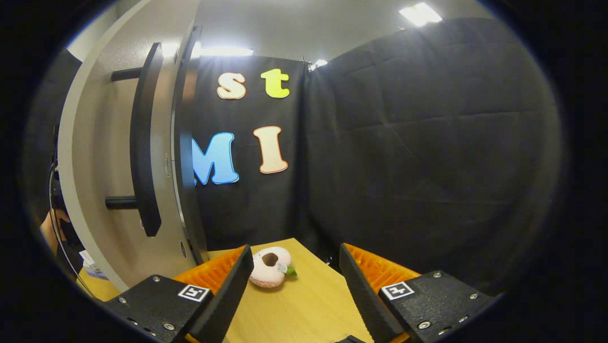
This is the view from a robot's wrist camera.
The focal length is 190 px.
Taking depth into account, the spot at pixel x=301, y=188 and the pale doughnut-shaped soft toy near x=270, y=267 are 0.562 metres apart.
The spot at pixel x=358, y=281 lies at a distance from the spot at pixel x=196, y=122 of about 0.964 metres.
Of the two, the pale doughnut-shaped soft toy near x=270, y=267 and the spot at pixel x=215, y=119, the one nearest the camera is the pale doughnut-shaped soft toy near x=270, y=267.
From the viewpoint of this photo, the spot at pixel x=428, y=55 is 0.493 metres away.
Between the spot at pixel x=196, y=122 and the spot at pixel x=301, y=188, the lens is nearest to the spot at pixel x=196, y=122.
